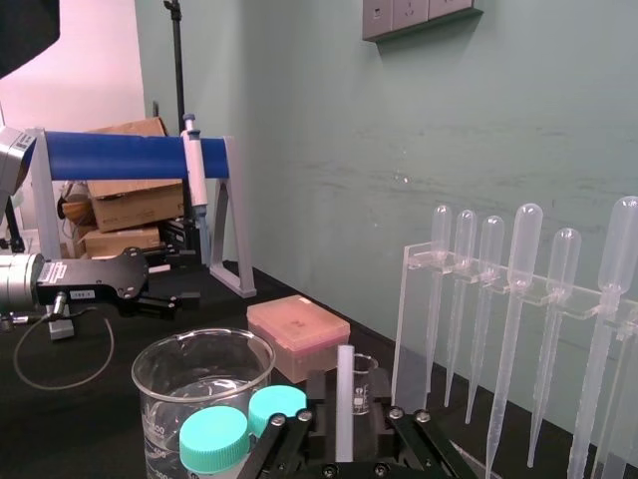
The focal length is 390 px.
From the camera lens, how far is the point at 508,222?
66.7 centimetres

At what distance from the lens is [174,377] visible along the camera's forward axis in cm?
29.6

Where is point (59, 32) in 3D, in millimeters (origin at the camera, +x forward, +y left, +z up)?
(1085, 735, 595)

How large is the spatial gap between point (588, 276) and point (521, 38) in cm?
38.1

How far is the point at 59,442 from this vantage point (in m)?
0.347

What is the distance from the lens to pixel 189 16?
164.4cm

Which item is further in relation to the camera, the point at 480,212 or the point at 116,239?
the point at 116,239

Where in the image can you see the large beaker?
(200, 374)

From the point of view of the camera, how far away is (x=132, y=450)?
0.339m

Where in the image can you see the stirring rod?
[346,400]

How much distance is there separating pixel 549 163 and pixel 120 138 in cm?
65.2

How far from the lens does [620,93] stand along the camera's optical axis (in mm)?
518

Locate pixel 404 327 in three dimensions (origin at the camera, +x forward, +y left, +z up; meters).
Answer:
(0.320, -0.066, -0.067)

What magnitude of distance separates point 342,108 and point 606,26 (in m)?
0.556

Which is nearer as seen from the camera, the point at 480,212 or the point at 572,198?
the point at 572,198

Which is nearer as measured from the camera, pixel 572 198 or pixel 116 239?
pixel 572 198

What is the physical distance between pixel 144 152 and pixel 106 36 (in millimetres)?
2210

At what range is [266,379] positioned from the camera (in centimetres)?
25.5

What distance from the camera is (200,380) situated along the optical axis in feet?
1.007
